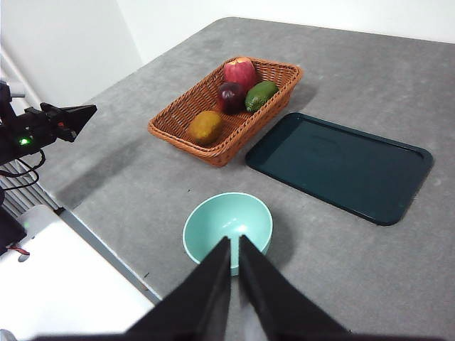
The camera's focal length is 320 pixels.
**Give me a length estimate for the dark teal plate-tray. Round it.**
27 cm

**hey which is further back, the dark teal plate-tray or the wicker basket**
The wicker basket

